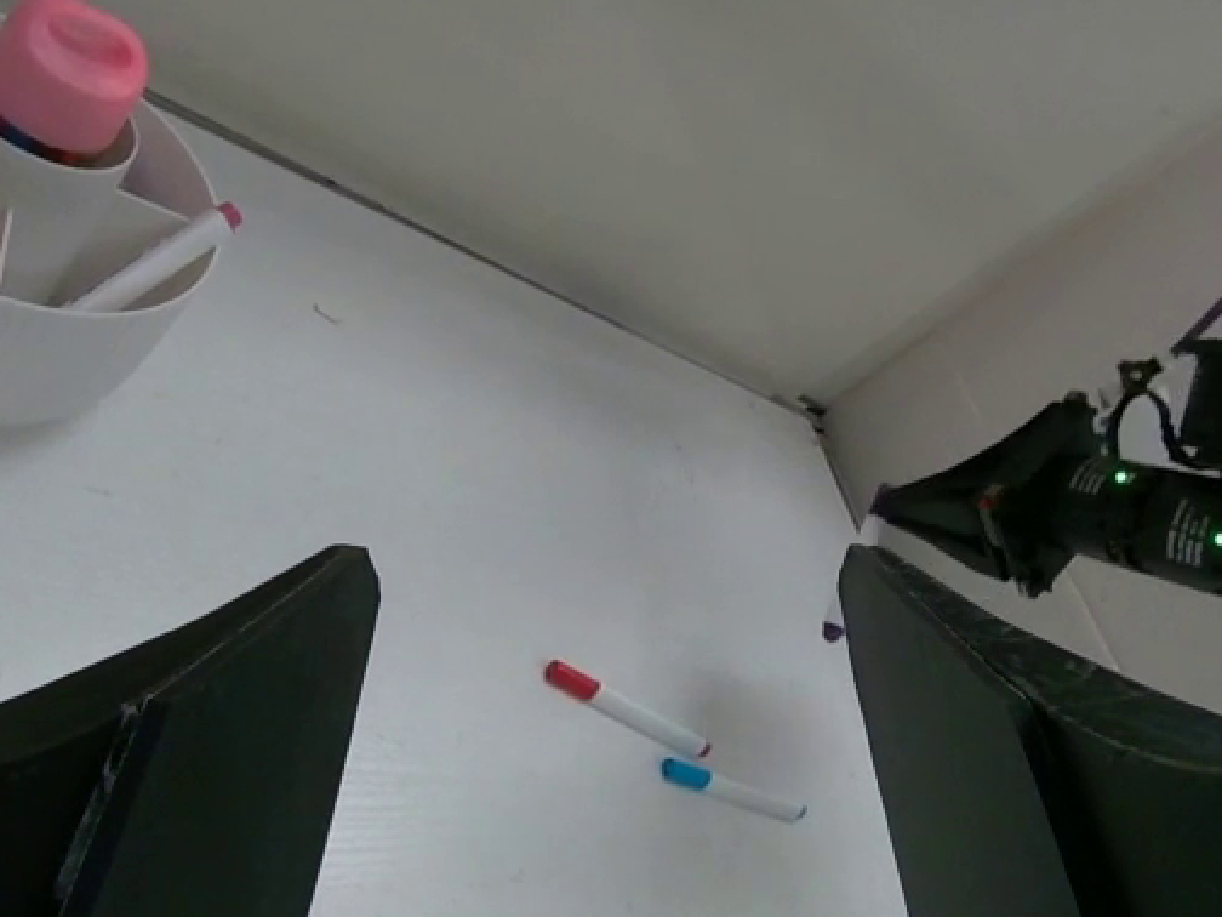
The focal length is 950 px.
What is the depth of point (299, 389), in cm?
50.9
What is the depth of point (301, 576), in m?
0.126
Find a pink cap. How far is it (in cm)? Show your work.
Location: (66, 71)
Endpoints: (32, 138), (96, 10)
Size in the image = √((96 - 32)² + (138 - 10)²) = 143 px
Actual size ≈ 4.7 cm
Depth = focal length × actual size / size in the image = 950 × 4.7 / 143 = 31.2 cm
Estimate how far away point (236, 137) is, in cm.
60.7
